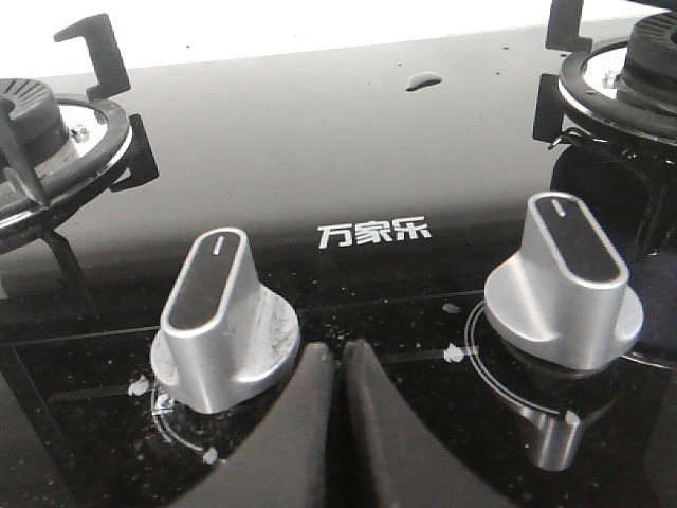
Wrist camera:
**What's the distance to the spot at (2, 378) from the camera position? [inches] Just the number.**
7

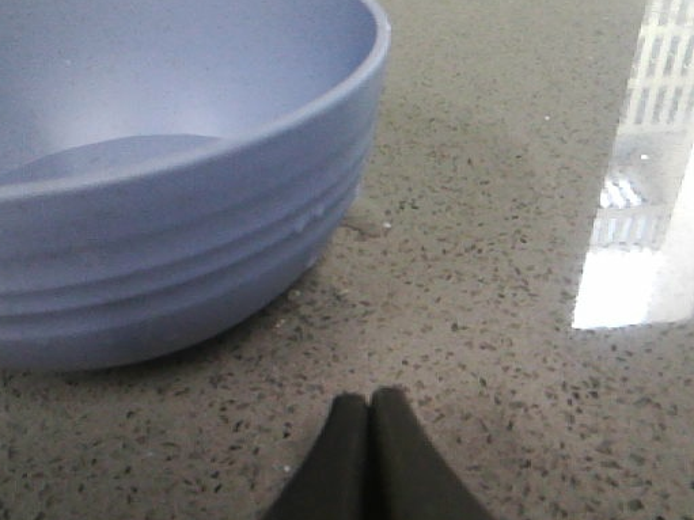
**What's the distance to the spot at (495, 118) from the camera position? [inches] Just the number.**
11

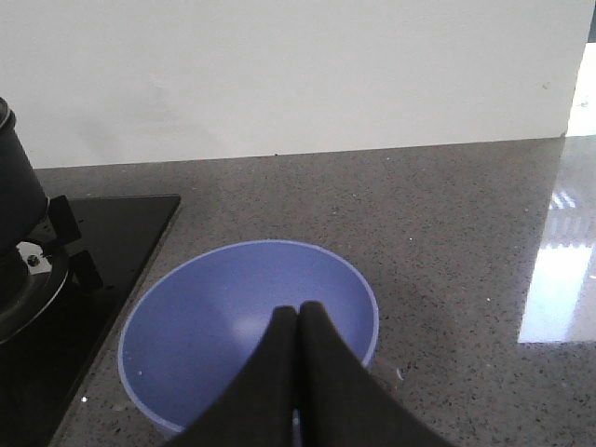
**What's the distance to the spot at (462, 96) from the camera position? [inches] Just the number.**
22

